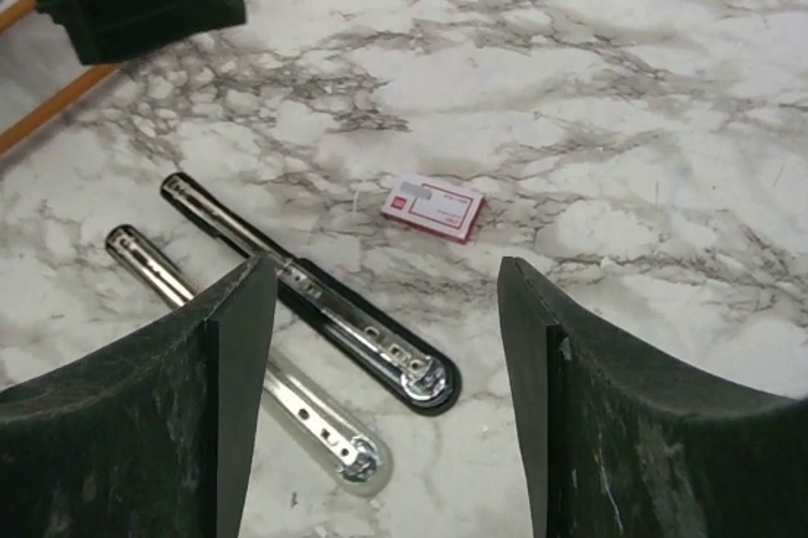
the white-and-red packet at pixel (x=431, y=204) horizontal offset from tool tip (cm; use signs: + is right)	+2.1
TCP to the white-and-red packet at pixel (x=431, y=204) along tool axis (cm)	21.7
